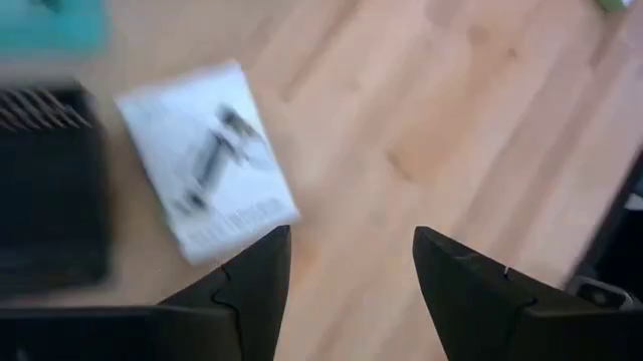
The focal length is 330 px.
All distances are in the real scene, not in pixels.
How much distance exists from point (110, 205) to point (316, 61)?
19.9cm

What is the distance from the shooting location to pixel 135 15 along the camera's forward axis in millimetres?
241

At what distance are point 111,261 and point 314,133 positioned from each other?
17.7cm

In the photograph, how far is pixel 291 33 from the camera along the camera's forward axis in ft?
0.933

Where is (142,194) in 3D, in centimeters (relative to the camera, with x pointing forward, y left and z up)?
(23.1, 13.0, -0.7)

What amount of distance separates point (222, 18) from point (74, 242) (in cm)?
19.8

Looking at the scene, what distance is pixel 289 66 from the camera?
281 mm

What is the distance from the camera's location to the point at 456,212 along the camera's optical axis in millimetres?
318

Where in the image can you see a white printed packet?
(206, 171)

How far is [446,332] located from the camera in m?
0.084

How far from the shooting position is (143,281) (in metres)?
0.223

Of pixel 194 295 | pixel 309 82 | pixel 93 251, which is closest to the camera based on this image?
pixel 194 295

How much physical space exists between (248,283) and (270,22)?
267 mm

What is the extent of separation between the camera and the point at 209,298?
6.0 centimetres

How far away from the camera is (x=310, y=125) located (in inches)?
11.05

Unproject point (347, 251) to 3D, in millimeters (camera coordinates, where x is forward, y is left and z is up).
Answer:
(281, -20, -58)

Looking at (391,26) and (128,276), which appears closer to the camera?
(128,276)

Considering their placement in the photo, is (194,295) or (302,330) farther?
(302,330)
